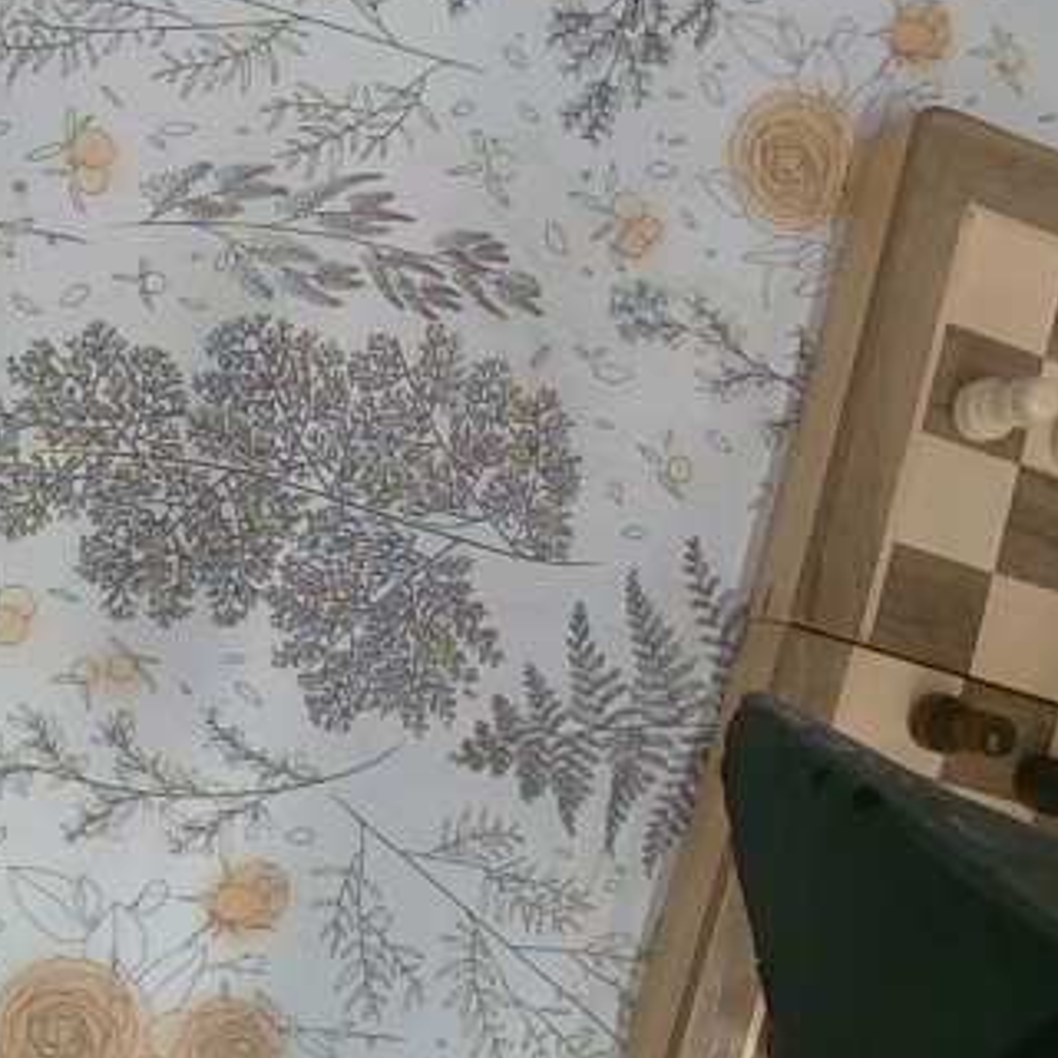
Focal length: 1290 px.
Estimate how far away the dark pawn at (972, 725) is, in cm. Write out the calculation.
Physical span ≈ 2.5 cm
Opposite edges: (910, 721), (1012, 729)
Span in the image = √((1012 - 910)² + (729 - 721)²) = 102 px
Distance = focal length × physical span / span in the image = 1290 × 2.5 / 102 = 31.6 cm
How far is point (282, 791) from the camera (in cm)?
33.1
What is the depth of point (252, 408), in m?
0.330
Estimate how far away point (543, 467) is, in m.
0.344
